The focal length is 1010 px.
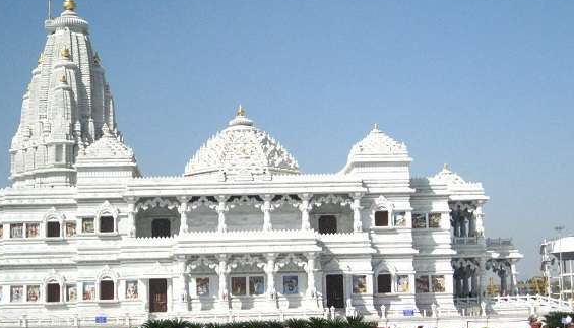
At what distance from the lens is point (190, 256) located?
60585 mm

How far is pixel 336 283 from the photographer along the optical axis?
63221 mm

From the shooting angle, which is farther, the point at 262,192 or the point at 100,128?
the point at 100,128

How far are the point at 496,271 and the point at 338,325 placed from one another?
26004 mm

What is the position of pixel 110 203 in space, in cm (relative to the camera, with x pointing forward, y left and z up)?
(6446, 1135, -255)

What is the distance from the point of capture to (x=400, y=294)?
210ft

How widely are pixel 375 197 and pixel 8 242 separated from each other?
2407 centimetres

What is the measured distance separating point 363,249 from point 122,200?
51.4ft

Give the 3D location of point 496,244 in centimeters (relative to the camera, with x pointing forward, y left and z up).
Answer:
(7016, -1449, -556)

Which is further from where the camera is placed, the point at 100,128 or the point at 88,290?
the point at 100,128

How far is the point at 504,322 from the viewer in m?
51.4

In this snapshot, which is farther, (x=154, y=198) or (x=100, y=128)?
(x=100, y=128)

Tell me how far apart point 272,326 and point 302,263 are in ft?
43.6

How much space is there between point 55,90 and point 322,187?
79.0 feet

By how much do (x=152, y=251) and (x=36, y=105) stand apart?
21.9 metres

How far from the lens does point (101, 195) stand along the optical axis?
64.4 m

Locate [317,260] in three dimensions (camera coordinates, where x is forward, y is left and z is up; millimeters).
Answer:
(61301, -1850, -5863)

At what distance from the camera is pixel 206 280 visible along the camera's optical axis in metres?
61.7

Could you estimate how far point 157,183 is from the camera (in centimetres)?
6368

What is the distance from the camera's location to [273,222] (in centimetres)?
6578

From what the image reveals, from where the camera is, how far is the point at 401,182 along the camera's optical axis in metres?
65.5
